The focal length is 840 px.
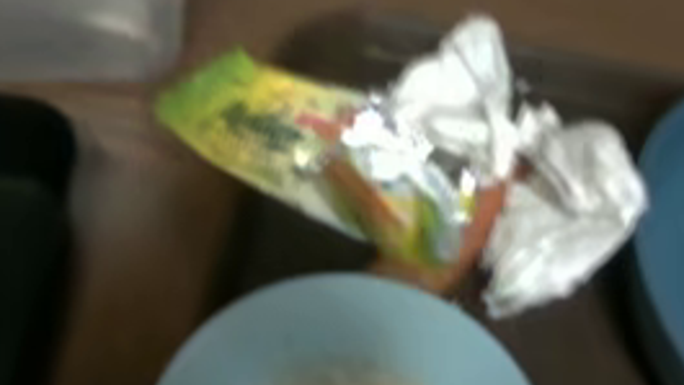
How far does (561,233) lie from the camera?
0.974 ft

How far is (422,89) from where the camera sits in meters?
0.343

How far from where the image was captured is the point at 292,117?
0.331 metres

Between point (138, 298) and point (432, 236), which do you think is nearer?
point (432, 236)

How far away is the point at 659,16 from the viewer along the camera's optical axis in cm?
44.5

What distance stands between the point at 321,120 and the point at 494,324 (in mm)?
103

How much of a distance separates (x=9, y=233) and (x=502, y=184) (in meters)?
0.187

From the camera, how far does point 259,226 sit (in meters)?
0.334

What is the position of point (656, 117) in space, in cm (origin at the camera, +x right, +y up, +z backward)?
(15.4, 3.6, -40.0)

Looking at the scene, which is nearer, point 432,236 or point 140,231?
point 432,236

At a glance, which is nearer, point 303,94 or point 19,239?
point 19,239

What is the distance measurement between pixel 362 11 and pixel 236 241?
145 millimetres

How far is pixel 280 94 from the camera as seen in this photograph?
1.112 ft

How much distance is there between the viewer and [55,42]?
344 mm

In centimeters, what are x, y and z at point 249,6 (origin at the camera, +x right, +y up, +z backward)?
(-4.5, 9.1, -40.7)

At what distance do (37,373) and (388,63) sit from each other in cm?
20.2

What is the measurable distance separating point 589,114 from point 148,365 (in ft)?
0.757

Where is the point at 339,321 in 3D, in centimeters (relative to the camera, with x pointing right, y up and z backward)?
(0.0, -4.3, -28.4)

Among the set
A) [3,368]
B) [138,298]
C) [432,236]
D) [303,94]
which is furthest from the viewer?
[303,94]

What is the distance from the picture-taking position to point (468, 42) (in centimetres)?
34.7

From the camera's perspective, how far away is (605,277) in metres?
0.342

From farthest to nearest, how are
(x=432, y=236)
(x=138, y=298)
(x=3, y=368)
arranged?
(x=138, y=298) → (x=3, y=368) → (x=432, y=236)

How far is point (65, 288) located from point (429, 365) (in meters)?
0.134
